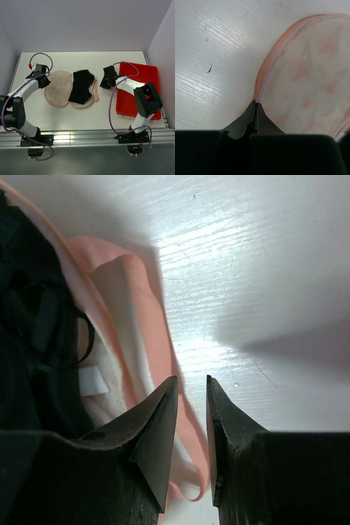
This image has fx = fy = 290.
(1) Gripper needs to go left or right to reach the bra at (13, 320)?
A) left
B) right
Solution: A)
